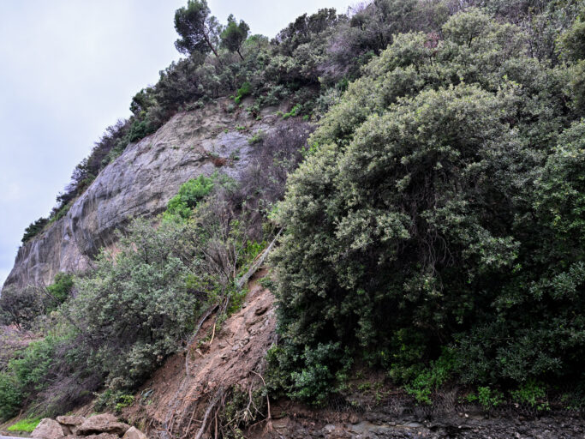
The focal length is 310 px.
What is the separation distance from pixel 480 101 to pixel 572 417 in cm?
472

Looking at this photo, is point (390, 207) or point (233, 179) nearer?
point (390, 207)

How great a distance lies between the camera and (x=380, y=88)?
8263mm

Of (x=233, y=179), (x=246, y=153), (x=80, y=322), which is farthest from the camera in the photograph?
(x=246, y=153)

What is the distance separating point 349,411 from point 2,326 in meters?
26.7

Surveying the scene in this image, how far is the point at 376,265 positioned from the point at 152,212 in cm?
1817

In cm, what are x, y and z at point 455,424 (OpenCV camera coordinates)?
(240, 303, 461)

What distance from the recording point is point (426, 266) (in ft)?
17.7

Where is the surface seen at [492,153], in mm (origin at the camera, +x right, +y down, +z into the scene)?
(3427, -1126, 5364)

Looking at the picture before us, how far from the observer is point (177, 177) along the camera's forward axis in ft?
70.5

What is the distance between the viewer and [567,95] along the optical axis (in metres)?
6.26

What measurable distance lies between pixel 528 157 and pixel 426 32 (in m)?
12.0

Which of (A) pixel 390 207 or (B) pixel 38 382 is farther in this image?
(B) pixel 38 382

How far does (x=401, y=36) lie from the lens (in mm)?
9056

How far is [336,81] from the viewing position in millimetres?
18410

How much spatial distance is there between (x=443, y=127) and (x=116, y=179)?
24.7 m

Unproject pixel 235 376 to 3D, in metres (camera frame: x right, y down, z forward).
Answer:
(-1.37, 3.80, 7.59)

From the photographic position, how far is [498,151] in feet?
17.9

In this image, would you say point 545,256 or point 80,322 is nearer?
point 545,256

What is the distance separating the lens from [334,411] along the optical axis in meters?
5.86

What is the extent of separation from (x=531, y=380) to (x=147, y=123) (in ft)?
97.3

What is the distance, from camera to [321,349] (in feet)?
20.6

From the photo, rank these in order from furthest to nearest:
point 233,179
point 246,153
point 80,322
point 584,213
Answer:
point 246,153, point 233,179, point 80,322, point 584,213
